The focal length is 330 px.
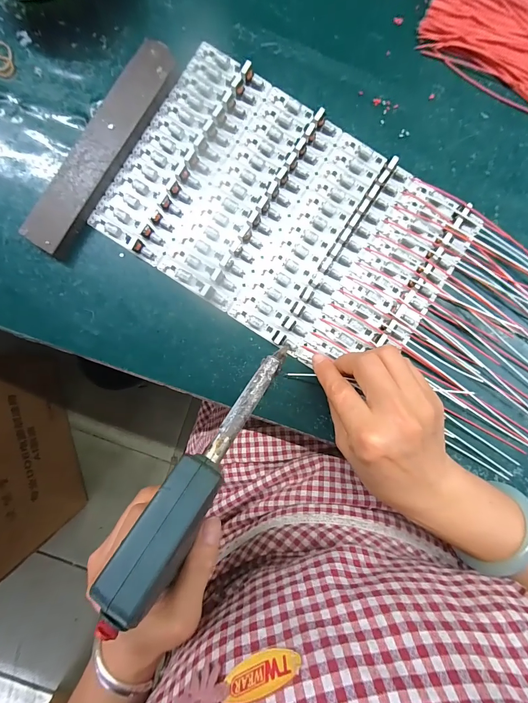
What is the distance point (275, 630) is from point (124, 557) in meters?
0.105

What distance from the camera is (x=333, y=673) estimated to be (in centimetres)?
16.8

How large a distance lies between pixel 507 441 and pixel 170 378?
1.006ft

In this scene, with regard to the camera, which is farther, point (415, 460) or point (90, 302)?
point (90, 302)

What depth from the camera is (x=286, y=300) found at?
29.0cm

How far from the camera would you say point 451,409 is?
0.952 feet

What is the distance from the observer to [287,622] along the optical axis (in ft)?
0.646

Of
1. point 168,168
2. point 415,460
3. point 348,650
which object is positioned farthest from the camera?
point 168,168

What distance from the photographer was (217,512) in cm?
35.0

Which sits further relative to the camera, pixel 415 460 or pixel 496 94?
pixel 496 94

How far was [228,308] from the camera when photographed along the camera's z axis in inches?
11.37

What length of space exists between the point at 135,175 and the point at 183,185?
43mm

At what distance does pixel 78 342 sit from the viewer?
29.1cm

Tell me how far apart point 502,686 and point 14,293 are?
425 mm

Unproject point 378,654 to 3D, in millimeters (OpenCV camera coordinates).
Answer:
(62, 162, 174)

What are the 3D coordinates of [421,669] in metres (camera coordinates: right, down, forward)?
(0.082, 0.165, 0.169)

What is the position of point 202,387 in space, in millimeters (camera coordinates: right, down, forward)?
(-55, 32, 291)

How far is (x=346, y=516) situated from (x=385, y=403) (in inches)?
6.12

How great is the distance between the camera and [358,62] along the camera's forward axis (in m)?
0.293

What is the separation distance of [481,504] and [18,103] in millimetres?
500

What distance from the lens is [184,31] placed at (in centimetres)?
29.3

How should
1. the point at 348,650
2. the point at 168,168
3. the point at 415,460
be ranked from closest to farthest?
the point at 348,650, the point at 415,460, the point at 168,168

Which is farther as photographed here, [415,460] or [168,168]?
[168,168]
